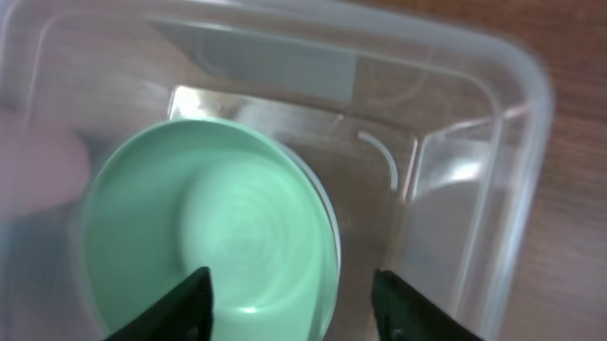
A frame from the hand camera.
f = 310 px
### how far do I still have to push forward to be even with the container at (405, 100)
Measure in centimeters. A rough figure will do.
11 cm along the approach axis.

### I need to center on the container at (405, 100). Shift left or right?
From what I can see, right.

